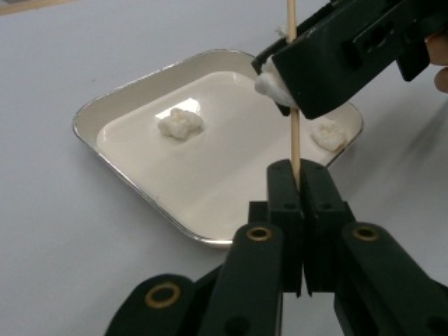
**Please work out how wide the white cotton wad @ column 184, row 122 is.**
0.025 meters

